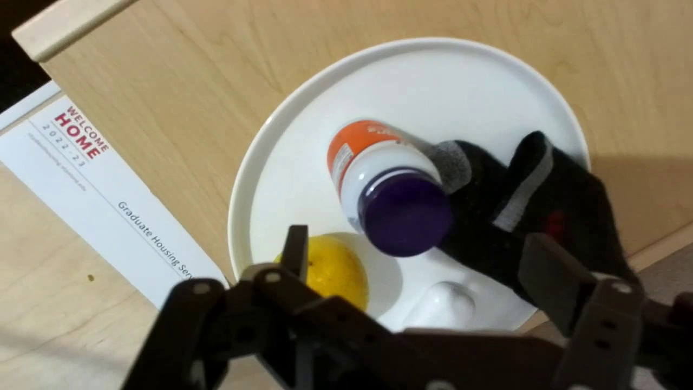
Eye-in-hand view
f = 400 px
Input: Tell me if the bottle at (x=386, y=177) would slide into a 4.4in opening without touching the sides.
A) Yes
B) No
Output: A) Yes
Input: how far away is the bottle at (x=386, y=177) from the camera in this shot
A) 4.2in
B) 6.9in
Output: B) 6.9in
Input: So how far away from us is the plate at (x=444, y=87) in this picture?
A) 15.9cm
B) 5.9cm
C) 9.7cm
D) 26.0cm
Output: D) 26.0cm
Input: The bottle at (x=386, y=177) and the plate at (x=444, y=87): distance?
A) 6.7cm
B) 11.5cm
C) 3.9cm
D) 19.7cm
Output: B) 11.5cm
